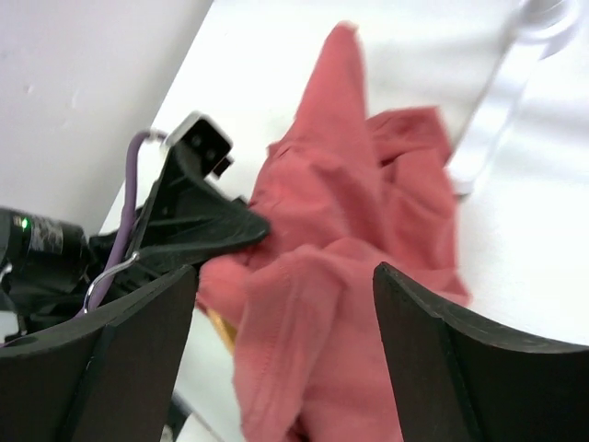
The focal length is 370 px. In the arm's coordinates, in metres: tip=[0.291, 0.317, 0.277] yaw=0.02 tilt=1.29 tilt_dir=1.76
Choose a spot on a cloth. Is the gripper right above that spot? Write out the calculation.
Cloth: pixel (269, 339)
Where the gripper would land: (419, 323)
Offset right in the picture ≈ -0.031 m
Offset up in the picture ≈ -0.024 m
Picture right, in the arm's axes = (cos(yaw), sin(yaw)) = (cos(0.02), sin(0.02)) = (1.000, 0.020)
Picture up, in the arm's axes = (-sin(yaw), cos(yaw)) = (-0.020, 1.000)
Move = offset right · picture right + offset up · picture up = -0.031 · (1.000, 0.020) + (-0.024) · (-0.020, 1.000) = (-0.031, -0.025) m
New position = tip + move = (0.291, 0.317) + (-0.031, -0.025) = (0.260, 0.292) m
Distance to move = √((-0.031)² + (-0.025)²) = 0.040 m
Lined up (within 0.02 m)? 0.040 ≥ 0.02, so no
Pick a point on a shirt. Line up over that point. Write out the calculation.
Shirt: pixel (368, 231)
Where the gripper would land: (419, 323)
Offset right in the picture ≈ -0.003 m
Offset up in the picture ≈ 0.056 m
Picture right, in the arm's axes = (cos(yaw), sin(yaw)) = (cos(0.02), sin(0.02)) = (1.000, 0.020)
Picture up, in the arm's axes = (-sin(yaw), cos(yaw)) = (-0.020, 1.000)
Move = offset right · picture right + offset up · picture up = -0.003 · (1.000, 0.020) + 0.056 · (-0.020, 1.000) = (-0.004, 0.056) m
New position = tip + move = (0.291, 0.317) + (-0.004, 0.056) = (0.287, 0.373) m
Distance to move = √((-0.004)² + 0.056²) = 0.056 m
Lined up before moving (within 0.02 m)? 0.056 ≥ 0.02, so no
